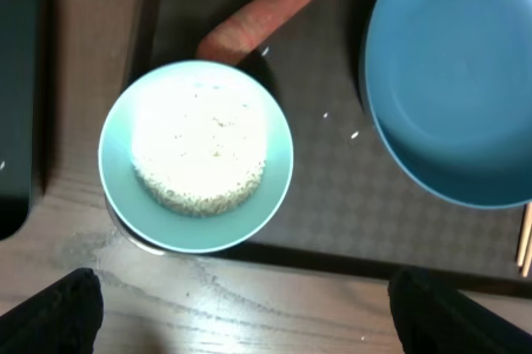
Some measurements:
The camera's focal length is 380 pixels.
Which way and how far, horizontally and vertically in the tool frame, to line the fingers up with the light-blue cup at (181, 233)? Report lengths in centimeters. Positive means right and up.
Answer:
-4.0, -9.0
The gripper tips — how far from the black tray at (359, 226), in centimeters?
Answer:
23.3
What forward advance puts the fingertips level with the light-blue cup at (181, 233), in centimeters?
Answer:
13.6
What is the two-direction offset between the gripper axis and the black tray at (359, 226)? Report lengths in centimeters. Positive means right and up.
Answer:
9.4, -11.6
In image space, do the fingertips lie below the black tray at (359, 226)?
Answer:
yes
